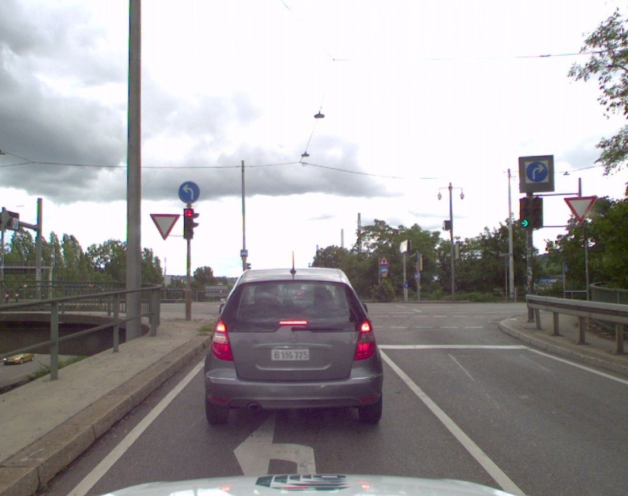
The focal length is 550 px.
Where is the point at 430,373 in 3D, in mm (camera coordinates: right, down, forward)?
(1698, 1832, 8131)

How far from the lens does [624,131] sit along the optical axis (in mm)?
20021

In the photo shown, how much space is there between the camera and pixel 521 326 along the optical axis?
13.8 meters

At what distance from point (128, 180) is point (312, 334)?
7971 millimetres

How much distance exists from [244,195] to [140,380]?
134 ft

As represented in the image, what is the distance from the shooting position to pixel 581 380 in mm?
7739

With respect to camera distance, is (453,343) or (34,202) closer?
(453,343)

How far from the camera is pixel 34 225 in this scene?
133 feet

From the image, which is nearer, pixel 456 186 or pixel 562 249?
pixel 456 186

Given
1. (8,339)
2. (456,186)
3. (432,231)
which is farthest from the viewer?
(432,231)

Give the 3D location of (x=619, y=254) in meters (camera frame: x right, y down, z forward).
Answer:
(8.62, 0.20, 15.98)

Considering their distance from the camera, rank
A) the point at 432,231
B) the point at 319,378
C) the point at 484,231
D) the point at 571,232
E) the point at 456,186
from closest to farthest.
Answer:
the point at 319,378
the point at 456,186
the point at 571,232
the point at 484,231
the point at 432,231

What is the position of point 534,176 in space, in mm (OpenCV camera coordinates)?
(6097, -1935, 15605)

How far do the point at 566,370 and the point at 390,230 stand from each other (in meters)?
66.3

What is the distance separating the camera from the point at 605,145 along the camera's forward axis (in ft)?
65.3

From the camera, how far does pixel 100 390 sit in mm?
6091

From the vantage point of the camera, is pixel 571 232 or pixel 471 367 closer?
pixel 471 367

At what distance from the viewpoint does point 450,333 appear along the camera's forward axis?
44.4 feet

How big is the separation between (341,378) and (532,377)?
3978 mm

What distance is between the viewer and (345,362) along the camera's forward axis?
5.17 m

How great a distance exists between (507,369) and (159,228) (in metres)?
10.1

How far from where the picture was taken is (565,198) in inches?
616

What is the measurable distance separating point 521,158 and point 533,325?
471cm
